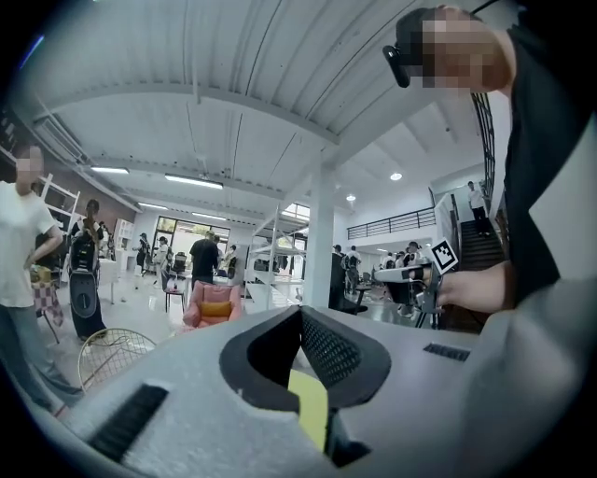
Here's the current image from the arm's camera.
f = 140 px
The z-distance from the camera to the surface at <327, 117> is 53.8 in.
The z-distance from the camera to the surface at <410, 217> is 221.1 in.
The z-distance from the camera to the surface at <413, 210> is 216.3 in.
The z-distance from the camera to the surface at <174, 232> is 178.2 in.
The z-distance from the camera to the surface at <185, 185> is 122.1 in.
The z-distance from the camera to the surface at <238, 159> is 87.2 in.
